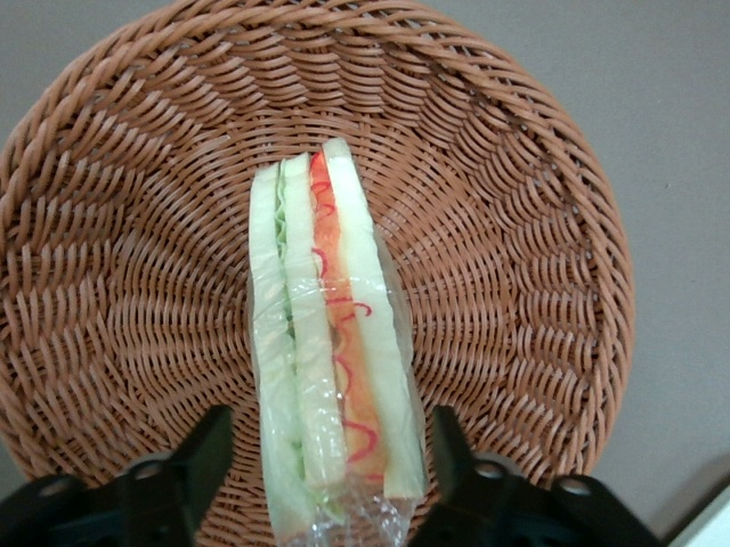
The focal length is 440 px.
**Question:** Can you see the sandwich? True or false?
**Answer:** true

